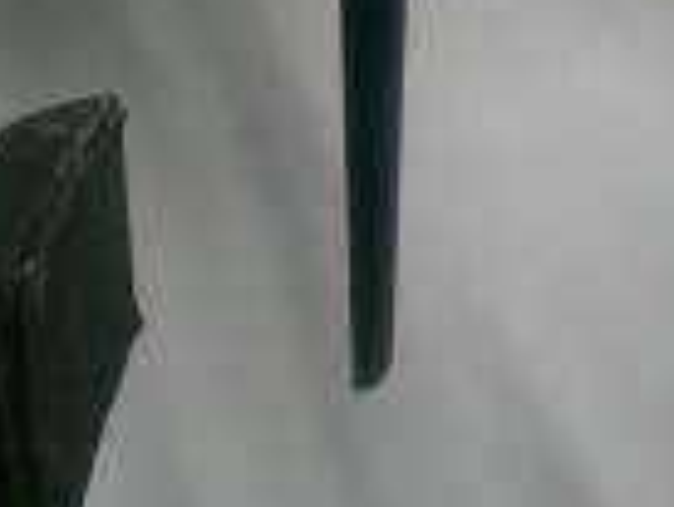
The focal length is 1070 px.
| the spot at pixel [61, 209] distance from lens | 8.6cm |
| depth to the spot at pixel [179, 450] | 19.9cm |
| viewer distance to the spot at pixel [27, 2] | 29.0cm |
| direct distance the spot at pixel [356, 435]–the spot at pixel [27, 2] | 16.8cm |
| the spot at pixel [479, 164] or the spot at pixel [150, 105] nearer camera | The spot at pixel [479, 164] |
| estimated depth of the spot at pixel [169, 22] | 26.5cm |
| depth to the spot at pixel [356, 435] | 18.9cm |
